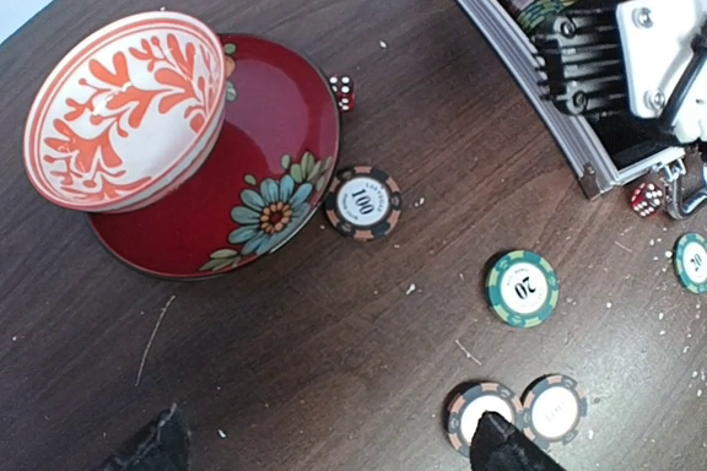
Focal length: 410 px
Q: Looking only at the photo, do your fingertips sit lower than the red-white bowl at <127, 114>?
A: Yes.
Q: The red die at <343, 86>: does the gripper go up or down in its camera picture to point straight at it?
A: It has to go up to point at the red die at <343, 86>.
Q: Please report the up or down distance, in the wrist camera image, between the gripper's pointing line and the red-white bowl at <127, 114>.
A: Nudge it 2.2 inches up.
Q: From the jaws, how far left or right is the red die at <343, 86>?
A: 0.3 inches to the right.
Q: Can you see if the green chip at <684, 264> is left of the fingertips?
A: no
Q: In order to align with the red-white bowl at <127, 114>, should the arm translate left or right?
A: Left, as far as I can tell.
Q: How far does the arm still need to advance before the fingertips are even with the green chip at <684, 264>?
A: Approx. 4.0 inches.
